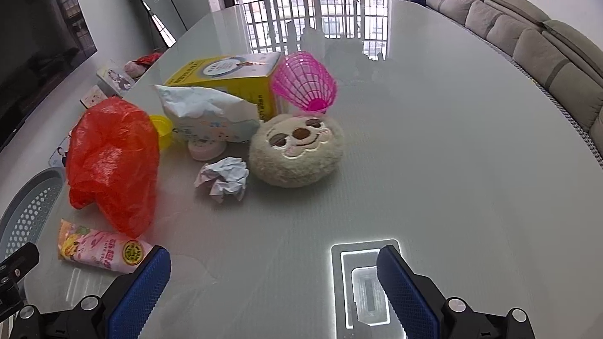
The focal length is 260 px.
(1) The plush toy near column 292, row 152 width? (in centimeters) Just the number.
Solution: 7.1
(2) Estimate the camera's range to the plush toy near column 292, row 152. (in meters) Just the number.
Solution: 0.181
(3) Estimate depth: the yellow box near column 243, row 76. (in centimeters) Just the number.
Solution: 21.7
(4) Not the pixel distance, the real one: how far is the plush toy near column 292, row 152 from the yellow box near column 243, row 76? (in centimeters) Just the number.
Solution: 9.2
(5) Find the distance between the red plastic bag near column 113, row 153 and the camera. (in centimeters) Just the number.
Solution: 13.5
